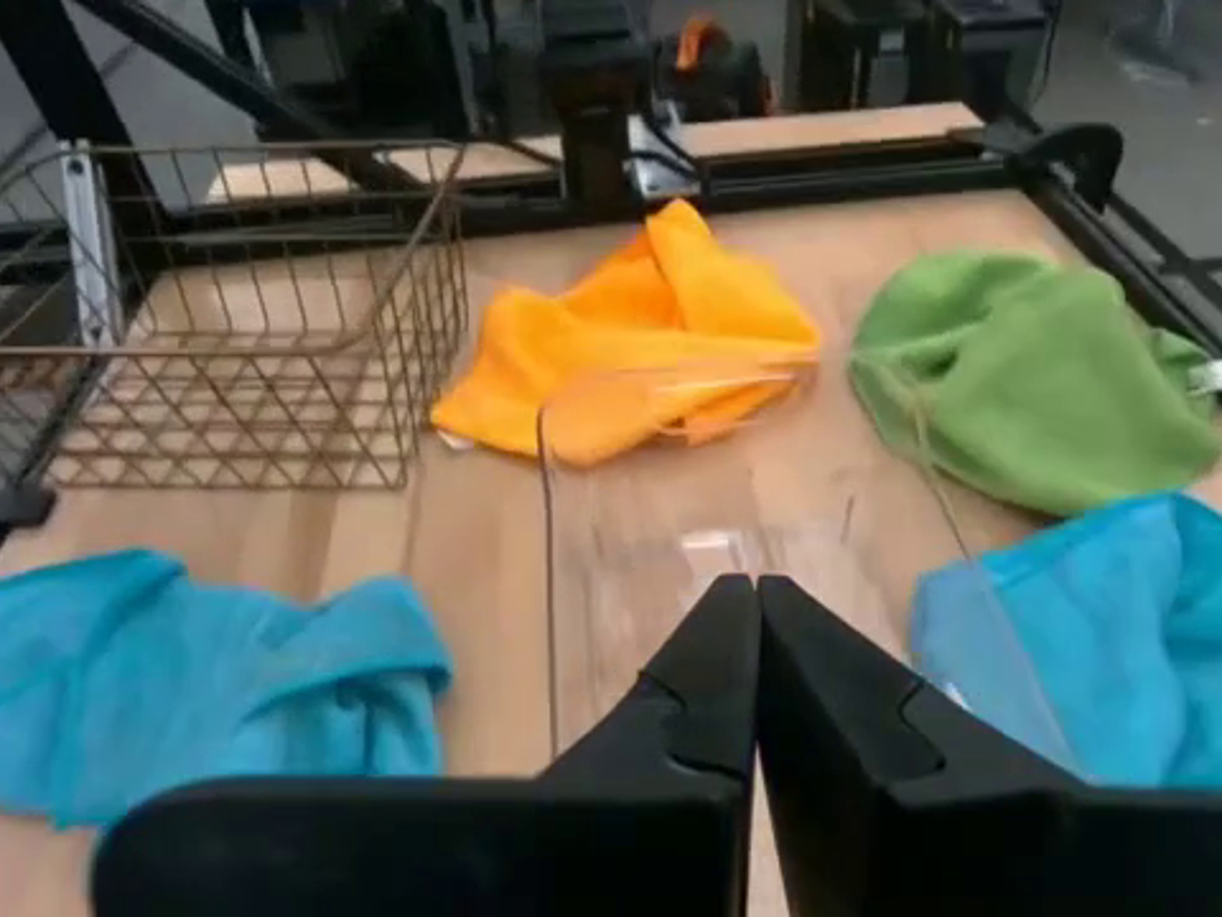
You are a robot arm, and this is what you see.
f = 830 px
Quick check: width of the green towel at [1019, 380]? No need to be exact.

13 centimeters.

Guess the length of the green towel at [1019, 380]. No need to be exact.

21 centimeters.

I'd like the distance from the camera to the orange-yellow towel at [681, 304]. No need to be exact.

53 centimeters.

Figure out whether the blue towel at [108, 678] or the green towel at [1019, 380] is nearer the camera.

The blue towel.

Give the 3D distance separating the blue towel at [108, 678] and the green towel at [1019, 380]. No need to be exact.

46 centimeters.

